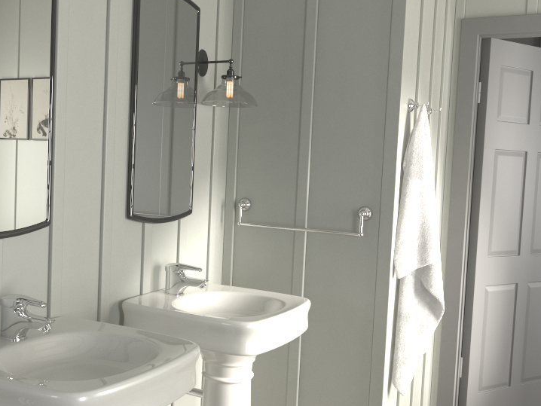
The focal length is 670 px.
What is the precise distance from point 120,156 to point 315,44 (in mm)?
999

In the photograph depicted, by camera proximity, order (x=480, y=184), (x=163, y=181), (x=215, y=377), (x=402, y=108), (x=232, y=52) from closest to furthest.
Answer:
(x=215, y=377) < (x=163, y=181) < (x=402, y=108) < (x=232, y=52) < (x=480, y=184)

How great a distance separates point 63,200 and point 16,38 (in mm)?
507

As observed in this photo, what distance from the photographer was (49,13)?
75.2 inches

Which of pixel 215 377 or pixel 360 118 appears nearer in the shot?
pixel 215 377

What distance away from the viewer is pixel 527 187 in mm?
3797

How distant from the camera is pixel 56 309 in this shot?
202 centimetres

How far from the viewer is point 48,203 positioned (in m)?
1.95

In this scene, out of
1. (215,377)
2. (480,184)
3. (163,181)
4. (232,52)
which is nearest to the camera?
(215,377)

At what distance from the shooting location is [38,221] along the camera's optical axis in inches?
75.7

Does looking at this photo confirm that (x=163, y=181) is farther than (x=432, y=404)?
No

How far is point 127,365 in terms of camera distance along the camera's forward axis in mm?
1811

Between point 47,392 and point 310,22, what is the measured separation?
1937 millimetres

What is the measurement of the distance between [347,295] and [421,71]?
1.01 m

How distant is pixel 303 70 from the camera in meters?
2.83

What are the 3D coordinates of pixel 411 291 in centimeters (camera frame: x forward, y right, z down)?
(282, 58, 37)

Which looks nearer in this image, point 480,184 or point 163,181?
point 163,181

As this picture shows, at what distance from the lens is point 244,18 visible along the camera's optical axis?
9.65ft

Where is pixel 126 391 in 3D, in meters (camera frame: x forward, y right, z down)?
(1.47, -0.32, 0.42)

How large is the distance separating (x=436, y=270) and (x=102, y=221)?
139 cm

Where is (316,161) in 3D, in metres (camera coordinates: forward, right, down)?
(2.82, 0.19, -0.17)

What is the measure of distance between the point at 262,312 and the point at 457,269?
1.44 m

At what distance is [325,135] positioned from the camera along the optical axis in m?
2.80
